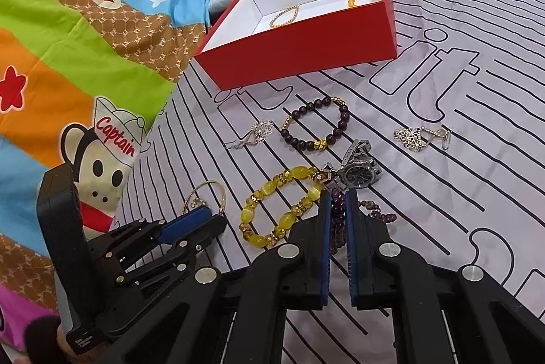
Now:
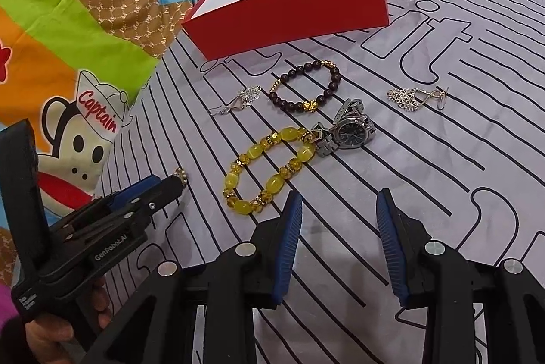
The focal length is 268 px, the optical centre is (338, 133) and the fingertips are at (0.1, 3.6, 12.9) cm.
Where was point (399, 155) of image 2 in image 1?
[403, 196]
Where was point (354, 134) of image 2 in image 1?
[361, 176]
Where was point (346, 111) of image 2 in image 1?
[354, 152]
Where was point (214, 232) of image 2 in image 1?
[231, 263]
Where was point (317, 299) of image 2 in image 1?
[324, 326]
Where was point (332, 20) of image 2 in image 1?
[341, 54]
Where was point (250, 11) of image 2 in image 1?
[260, 46]
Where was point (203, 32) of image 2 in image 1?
[215, 64]
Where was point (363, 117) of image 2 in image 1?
[369, 160]
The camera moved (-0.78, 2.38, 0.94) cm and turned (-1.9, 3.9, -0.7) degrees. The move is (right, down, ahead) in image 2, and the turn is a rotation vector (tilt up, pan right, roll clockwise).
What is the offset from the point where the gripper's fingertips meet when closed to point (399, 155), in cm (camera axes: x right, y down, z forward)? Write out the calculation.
Same point in image 1: (403, 196)
Lens distortion: small
Without the rotation = (403, 196) rotated by (1.9, -3.9, 0.7) degrees = (383, 187)
Shift in y = 187 - 155 = 32 px
Pixels from centre = 187 - 133 = 54 px
Depth = (focal length * move down - pixels from centre * move ahead) / shift = (268 * 2.38 - 54 * 0.94) / 32 = (637.84 - 50.76) / 32 = 587.08 / 32 = 18.3 cm
Right of the camera = (x - centre x) * depth / focal length = (399 - 338) * 18.3 / 268 = 4.2 cm
Down from the camera = (y - centre y) * depth / focal length = (155 - 133) * 18.3 / 268 = 1.5 cm
Offset = (right, down, depth) - fingertips = (4.2, 1.5, 18.3) - (0.1, 3.6, 12.9) = (4.1, -2.1, 5.4) cm
Between the fingers? no
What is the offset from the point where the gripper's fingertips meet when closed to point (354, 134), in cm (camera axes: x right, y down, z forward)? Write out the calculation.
Same point in image 1: (361, 176)
Lens distortion: small
Without the rotation = (361, 176) rotated by (1.9, -3.9, 0.7) degrees = (342, 167)
Shift in y = 167 - 134 = 33 px
Pixels from centre = 167 - 133 = 34 px
Depth = (focal length * move down - pixels from centre * move ahead) / shift = (268 * 2.38 - 34 * 0.94) / 33 = (637.84 - 31.96) / 33 = 605.88 / 33 = 18.4 cm
Right of the camera = (x - centre x) * depth / focal length = (354 - 338) * 18.4 / 268 = 1.1 cm
Down from the camera = (y - centre y) * depth / focal length = (134 - 133) * 18.4 / 268 = 0.1 cm
Offset = (right, down, depth) - fingertips = (1.1, 0.1, 18.4) - (0.1, 3.6, 12.9) = (1.0, -3.5, 5.5) cm
Between the fingers? no
